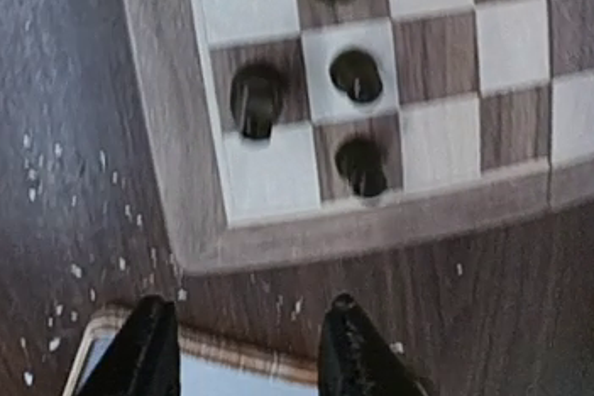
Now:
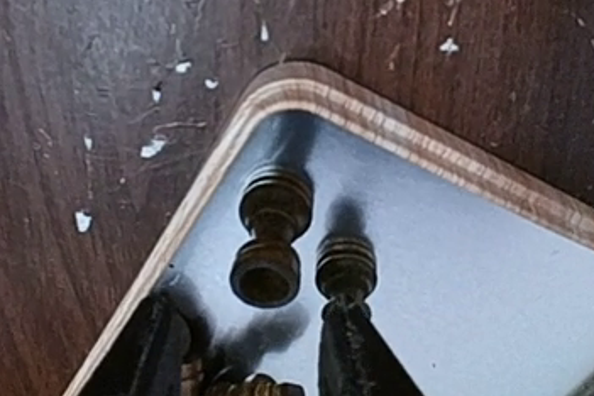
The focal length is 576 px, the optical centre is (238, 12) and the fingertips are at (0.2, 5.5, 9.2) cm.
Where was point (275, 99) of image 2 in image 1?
[97, 328]
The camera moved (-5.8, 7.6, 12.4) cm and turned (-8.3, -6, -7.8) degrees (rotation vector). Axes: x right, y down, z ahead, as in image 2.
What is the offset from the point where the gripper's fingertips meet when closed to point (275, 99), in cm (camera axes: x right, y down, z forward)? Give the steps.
Match in image 1: (97, 328)
Lens distortion: too large to triangulate
Depth: about 11.1 cm
Right of the camera = (x - centre x) * depth / focal length = (275 - 238) * 11.1 / 576 = 0.7 cm
Down from the camera = (y - centre y) * depth / focal length = (99 - 12) * 11.1 / 576 = 1.7 cm
From the fingertips = (right, down, depth) - fingertips = (0.7, 1.7, 11.1) - (0.2, 5.5, 9.2) = (0.5, -3.8, 1.9) cm
Between the fingers? no
